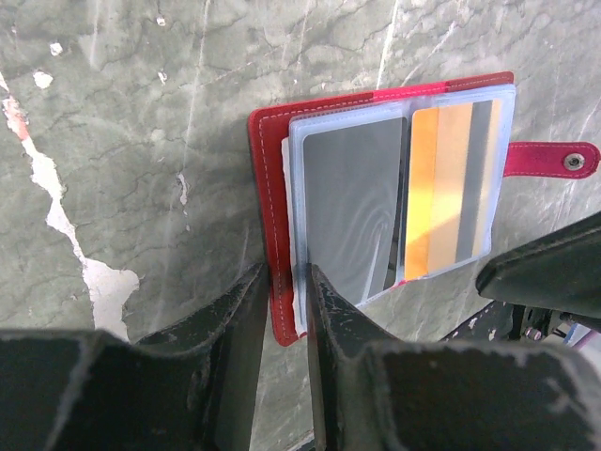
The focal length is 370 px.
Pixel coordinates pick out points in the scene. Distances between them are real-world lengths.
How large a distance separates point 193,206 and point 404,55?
11.1 centimetres

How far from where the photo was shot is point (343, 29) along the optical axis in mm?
139

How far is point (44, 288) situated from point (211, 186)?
6.0cm

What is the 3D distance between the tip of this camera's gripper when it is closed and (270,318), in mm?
29

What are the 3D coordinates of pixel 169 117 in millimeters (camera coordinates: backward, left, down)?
(-115, 41, -35)

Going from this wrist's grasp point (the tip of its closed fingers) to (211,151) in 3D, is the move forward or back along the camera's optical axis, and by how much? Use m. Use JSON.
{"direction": "back", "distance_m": 0.023}

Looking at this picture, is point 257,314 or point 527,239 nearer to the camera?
point 257,314

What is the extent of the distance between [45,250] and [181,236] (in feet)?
0.13

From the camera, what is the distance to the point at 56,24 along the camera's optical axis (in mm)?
93

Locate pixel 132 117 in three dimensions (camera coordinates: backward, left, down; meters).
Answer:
(-0.109, 0.050, -0.033)

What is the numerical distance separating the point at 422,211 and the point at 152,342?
14.2 centimetres

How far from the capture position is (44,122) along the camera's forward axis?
98 mm

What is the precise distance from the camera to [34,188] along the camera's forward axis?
101 millimetres

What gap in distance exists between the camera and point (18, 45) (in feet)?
0.30

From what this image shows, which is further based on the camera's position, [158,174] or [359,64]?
[359,64]

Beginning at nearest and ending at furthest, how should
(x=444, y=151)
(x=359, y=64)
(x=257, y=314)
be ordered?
(x=257, y=314), (x=359, y=64), (x=444, y=151)

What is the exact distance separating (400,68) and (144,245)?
0.13m

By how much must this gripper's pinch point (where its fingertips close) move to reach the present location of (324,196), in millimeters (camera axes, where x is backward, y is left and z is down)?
(6, -8, -31)

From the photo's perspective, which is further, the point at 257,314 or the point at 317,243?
the point at 317,243

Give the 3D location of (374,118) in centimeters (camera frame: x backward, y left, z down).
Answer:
(-14.4, -2.9, -4.3)

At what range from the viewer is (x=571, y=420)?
0.101 ft

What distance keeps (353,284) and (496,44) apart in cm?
14.6

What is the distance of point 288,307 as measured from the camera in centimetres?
16.0

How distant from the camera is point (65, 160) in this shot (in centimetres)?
10.3

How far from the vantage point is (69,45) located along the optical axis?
96 mm

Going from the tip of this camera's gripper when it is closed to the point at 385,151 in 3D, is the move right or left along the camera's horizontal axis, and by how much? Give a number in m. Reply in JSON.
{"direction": "right", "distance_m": 0.034}

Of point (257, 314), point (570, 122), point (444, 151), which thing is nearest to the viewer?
point (257, 314)
